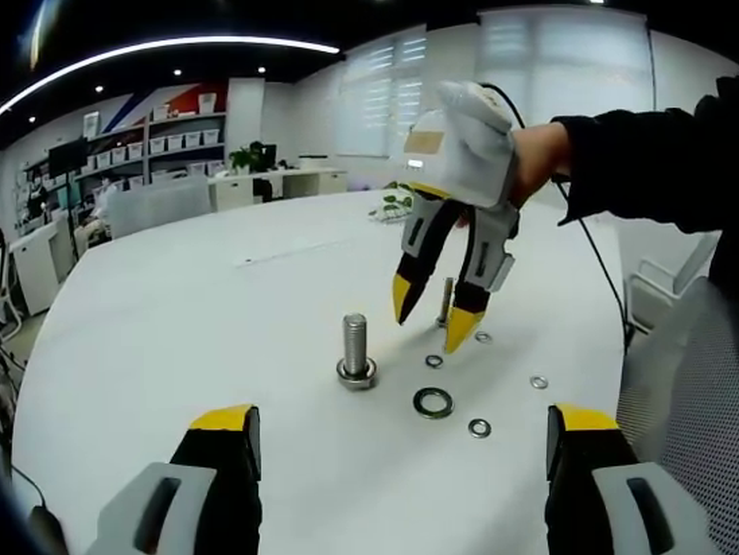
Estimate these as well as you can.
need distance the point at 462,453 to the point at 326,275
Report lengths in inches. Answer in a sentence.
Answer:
The point at 462,453 and the point at 326,275 are 13.2 inches apart.
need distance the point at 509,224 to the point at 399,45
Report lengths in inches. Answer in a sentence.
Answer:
The point at 509,224 and the point at 399,45 are 139.2 inches apart.
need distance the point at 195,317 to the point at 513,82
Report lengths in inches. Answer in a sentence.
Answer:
The point at 195,317 and the point at 513,82 are 102.1 inches apart.
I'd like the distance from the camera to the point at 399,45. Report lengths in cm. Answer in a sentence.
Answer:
The depth of the point at 399,45 is 249.7 centimetres.
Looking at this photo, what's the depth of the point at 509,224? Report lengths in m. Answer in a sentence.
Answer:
Looking through the camera, the point at 509,224 is about 0.181 metres away.
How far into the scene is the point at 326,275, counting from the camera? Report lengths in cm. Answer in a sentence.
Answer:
The distance from the camera to the point at 326,275 is 44.8 centimetres.
